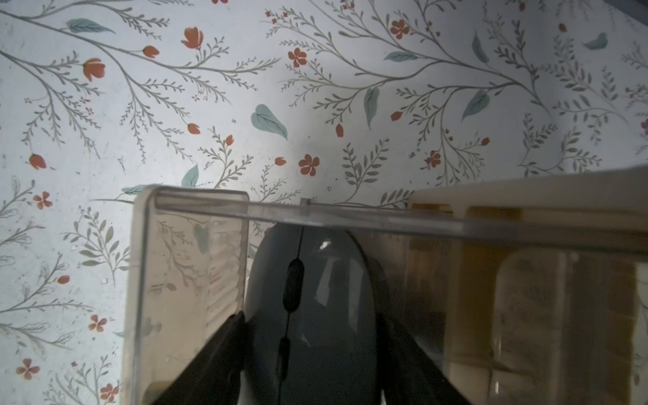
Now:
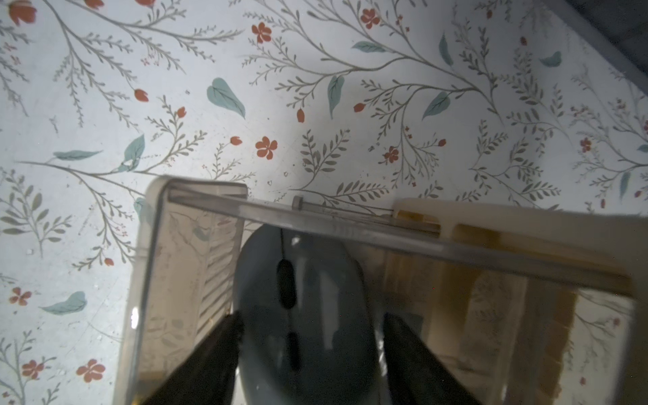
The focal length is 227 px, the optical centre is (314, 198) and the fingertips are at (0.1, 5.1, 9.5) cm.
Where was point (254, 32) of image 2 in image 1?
[290, 58]
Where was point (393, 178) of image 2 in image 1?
[437, 183]
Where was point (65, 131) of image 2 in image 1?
[131, 168]
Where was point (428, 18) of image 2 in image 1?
[458, 19]
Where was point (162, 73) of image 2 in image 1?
[211, 106]
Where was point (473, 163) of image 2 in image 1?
[521, 159]
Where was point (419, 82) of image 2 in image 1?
[455, 84]
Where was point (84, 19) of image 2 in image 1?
[143, 68]
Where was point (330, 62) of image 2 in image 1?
[364, 76]
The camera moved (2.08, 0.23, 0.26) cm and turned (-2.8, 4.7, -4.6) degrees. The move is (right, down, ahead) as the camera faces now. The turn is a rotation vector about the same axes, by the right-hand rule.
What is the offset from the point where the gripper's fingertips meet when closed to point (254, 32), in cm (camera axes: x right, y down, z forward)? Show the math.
Same point in image 1: (290, 58)
Lens distortion: small
Without the rotation = (290, 58) rotated by (2.8, -4.7, 4.6) degrees = (282, 38)
Shift in x = 282 − 254 = 28 px
Pixels from centre = 282 − 314 = -32 px
Depth = (focal length × move right − pixels from centre × move ahead) / shift = (227 × 2.08 − (-32) × 0.26) / 28 = (472.16 − (-8.32)) / 28 = 480.48 / 28 = 17.2 cm
Right of the camera ≈ -4.5 cm
Down from the camera ≈ -11.7 cm
From the fingertips = (right, down, depth) − fingertips = (-4.5, -11.7, 17.2) − (0.1, 5.1, 9.5) = (-4.6, -16.8, 7.7) cm
If I closed now, would that point be between the fingertips? no
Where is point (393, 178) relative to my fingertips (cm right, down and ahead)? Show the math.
Same point in image 1: (437, 183)
Lens distortion: small
Without the rotation = (437, 183) rotated by (2.8, -4.7, 4.6) degrees = (415, 181)
Shift in x = 415 − 393 = 22 px
Pixels from centre = 415 − 314 = 101 px
Depth = (focal length × move right − pixels from centre × move ahead) / shift = (227 × 2.08 − 101 × 0.26) / 22 = (472.16 − 26.26) / 22 = 445.9 / 22 = 20.3 cm
Right of the camera = (x − centre x) × depth / focal length = (393 − 314) × 20.3 / 227 = 7.1 cm
Down from the camera = (y − centre y) × depth / focal length = (178 − 198) × 20.3 / 227 = -1.8 cm
From the fingertips = (right, down, depth) − fingertips = (7.1, -1.8, 20.3) − (0.1, 5.1, 9.5) = (7.0, -6.9, 10.8) cm
If I closed now, would that point be between the fingertips? no
